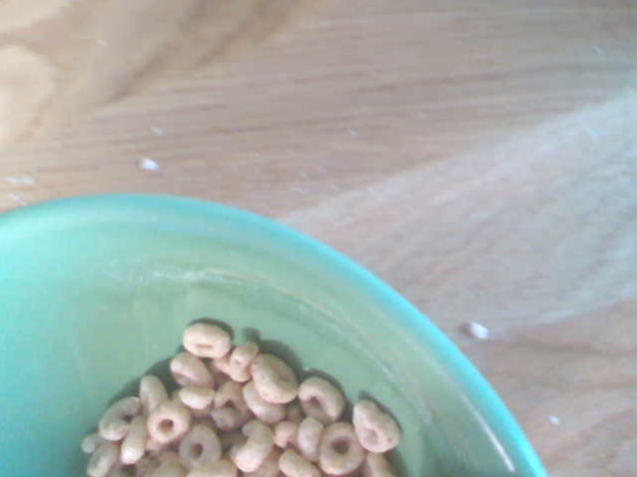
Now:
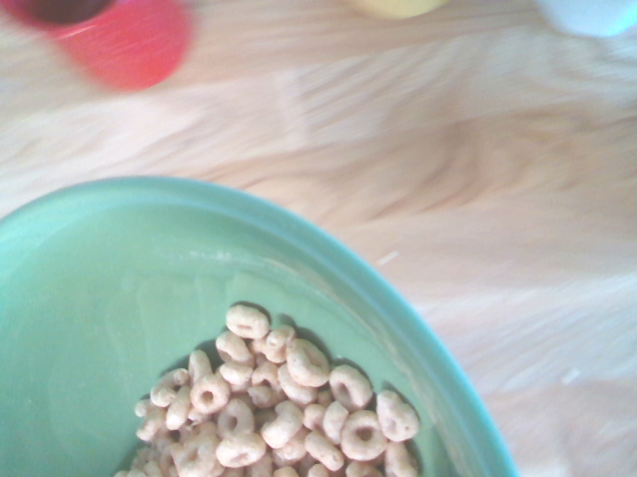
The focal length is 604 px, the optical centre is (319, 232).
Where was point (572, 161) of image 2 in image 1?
out of view
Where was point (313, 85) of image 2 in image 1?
out of view
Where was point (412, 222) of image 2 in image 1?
[205, 76]
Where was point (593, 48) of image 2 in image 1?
out of view
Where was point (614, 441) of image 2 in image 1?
[601, 411]
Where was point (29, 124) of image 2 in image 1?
out of view
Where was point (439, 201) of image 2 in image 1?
[245, 29]
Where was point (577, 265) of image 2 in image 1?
[501, 100]
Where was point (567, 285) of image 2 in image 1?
[486, 141]
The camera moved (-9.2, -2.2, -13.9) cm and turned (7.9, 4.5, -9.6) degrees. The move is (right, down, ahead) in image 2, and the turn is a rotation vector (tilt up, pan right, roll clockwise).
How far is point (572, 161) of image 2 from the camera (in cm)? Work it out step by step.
In image 1: out of view, so can't triangulate
Depth ≈ 31.9 cm
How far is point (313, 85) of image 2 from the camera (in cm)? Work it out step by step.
In image 1: out of view, so can't triangulate
Depth ≈ 33.9 cm
